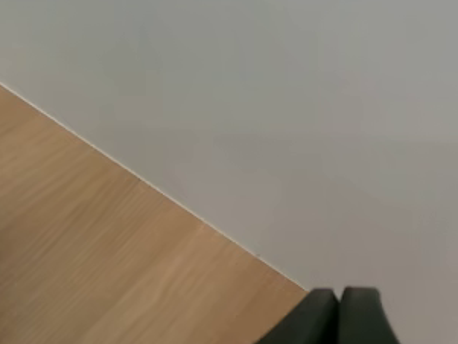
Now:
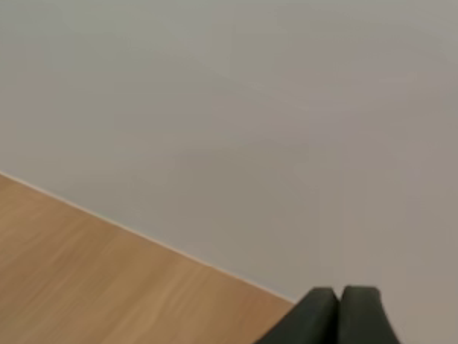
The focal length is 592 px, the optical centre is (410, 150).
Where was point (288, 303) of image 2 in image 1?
[300, 291]
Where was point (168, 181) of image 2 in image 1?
[187, 152]
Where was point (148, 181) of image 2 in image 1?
[167, 147]
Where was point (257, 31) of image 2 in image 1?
[286, 32]
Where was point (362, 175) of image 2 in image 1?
[390, 202]
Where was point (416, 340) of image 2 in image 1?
out of view
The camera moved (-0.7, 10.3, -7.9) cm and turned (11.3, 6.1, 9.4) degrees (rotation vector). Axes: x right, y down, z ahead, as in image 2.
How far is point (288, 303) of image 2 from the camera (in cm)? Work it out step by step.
Same point in image 1: (300, 291)
Lens distortion: small
Corrected for the turn = (300, 291) rotated by (-11.3, -6.1, -9.4) degrees = (260, 451)
Parallax in y = 451 - 303 = 148 px
Pixels from centre = 451 - 150 = 301 px
Depth = (focal length * move down - pixels from centre * move ahead) / parallax = (592 * 10.3 - 301 * (-7.9)) / 148 = (6097.6 - (-2377.9)) / 148 = 8475.5 / 148 = 57.3 cm
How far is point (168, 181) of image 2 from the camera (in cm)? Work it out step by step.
Same point in image 1: (187, 152)
Lens distortion: small
Corrected for the turn = (187, 152) rotated by (-11.3, -6.1, -9.4) degrees = (118, 318)
Parallax in y = 318 - 181 = 137 px
Pixels from centre = 318 - 150 = 168 px
Depth = (focal length * move down - pixels from centre * move ahead) / parallax = (592 * 10.3 - 168 * (-7.9)) / 137 = (6097.6 - (-1327.2)) / 137 = 7424.8 / 137 = 54.2 cm
